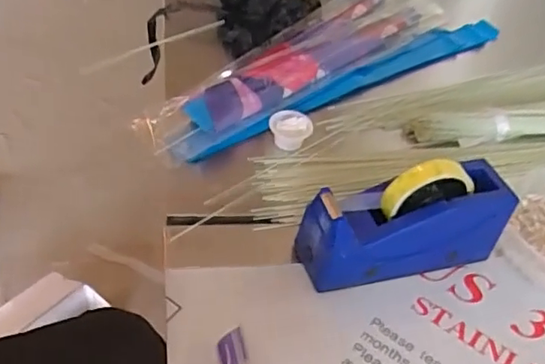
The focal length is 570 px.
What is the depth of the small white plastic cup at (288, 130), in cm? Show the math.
Edges: (269, 127), (313, 127)
Actual size ≈ 5.7 cm
Size in pixels = 313 - 269 = 44 px
Depth = focal length · actual size / size in pixels = 570 · 5.7 / 44 = 73.8 cm
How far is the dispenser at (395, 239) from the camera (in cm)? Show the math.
Edges: (293, 244), (519, 201)
Actual size ≈ 23.1 cm
Size in pixels = √((519 - 293)² + (244 - 201)²) = 230 px
Depth = focal length · actual size / size in pixels = 570 · 23.1 / 230 = 57.2 cm
